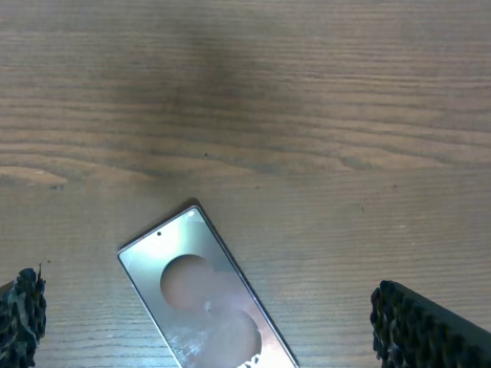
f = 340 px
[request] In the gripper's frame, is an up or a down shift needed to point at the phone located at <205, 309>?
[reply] You'd move down.
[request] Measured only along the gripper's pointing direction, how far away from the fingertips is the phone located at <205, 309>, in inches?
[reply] About 4.9 inches along the axis.
